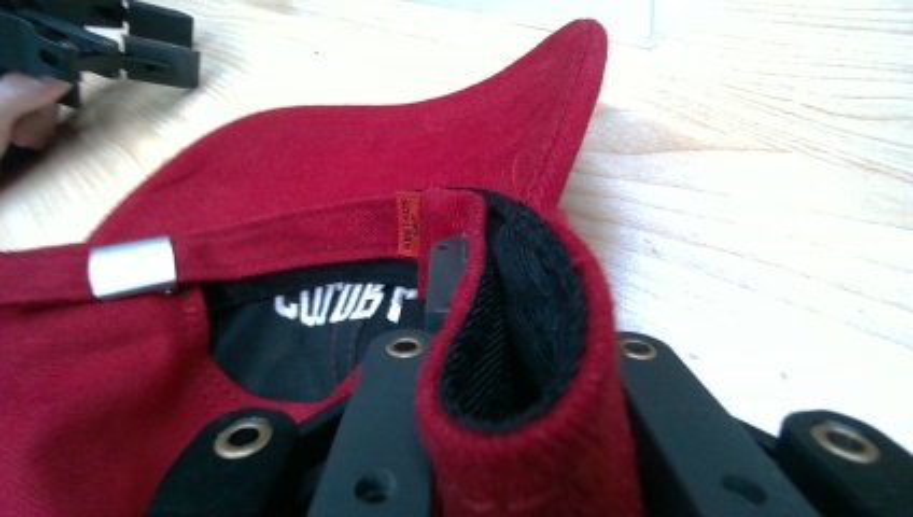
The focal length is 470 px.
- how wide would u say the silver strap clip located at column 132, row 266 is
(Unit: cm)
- Around 2 centimeters.
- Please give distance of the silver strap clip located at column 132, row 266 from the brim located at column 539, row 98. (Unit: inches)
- Around 6 inches.
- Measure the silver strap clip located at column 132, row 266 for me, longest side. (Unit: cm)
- Around 3 centimeters.
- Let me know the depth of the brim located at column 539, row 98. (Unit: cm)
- Around 17 centimeters.
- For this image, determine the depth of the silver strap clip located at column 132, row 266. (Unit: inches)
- Around 7 inches.
